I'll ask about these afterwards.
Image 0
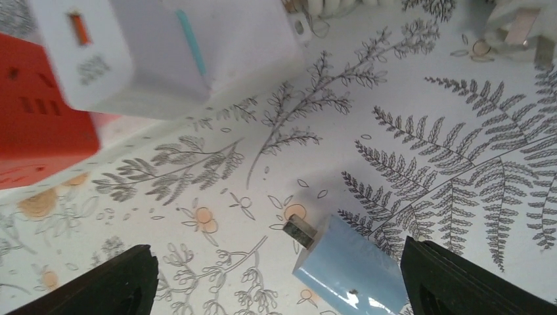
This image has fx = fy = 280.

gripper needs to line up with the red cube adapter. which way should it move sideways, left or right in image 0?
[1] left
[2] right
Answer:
[1] left
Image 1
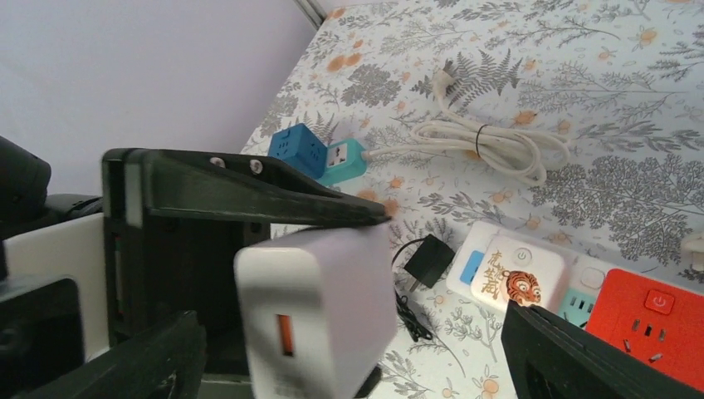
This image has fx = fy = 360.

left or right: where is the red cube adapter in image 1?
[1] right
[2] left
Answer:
[1] right
